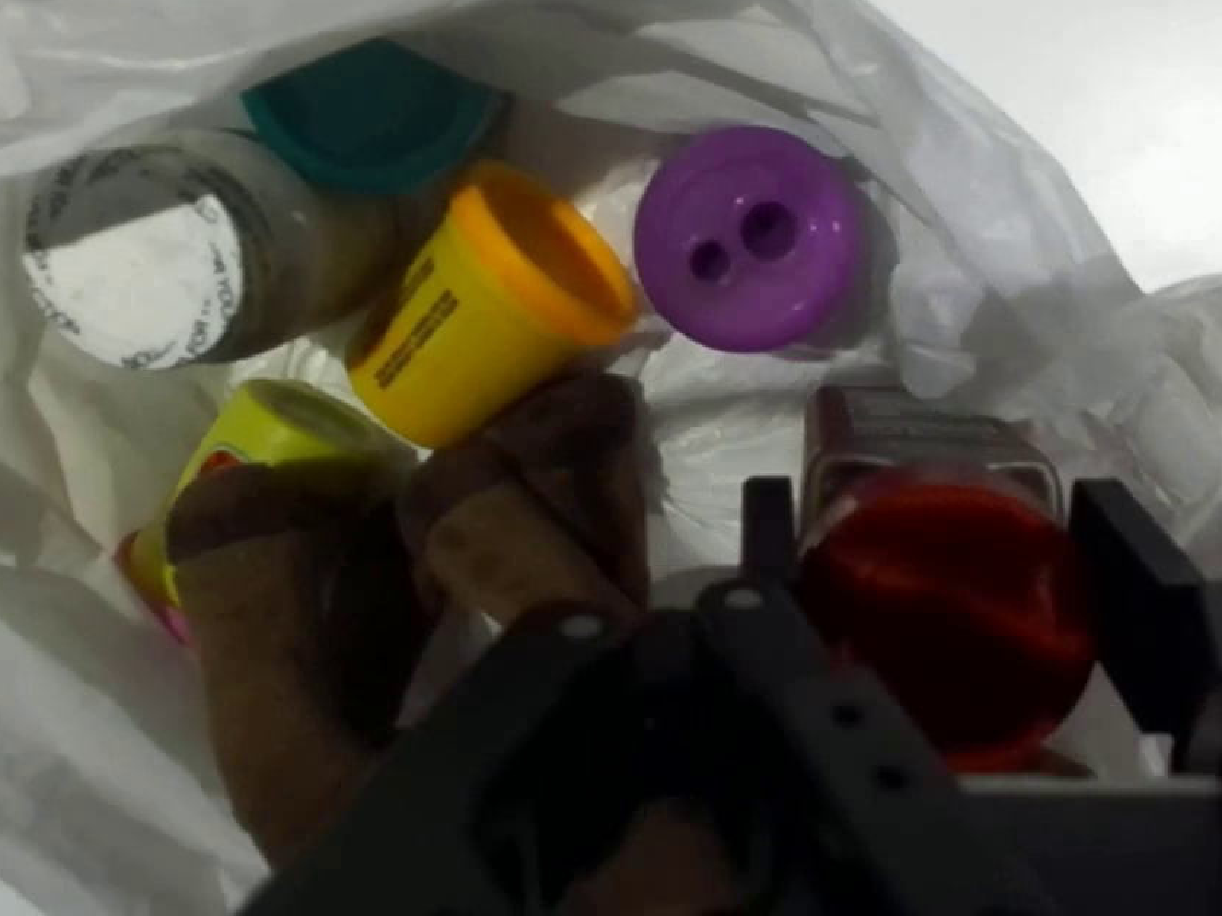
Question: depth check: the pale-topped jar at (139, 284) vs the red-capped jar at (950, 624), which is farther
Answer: pale-topped jar

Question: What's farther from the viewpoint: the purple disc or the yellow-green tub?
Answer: yellow-green tub

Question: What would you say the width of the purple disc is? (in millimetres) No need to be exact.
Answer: 46

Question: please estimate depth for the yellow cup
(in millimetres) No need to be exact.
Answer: 233

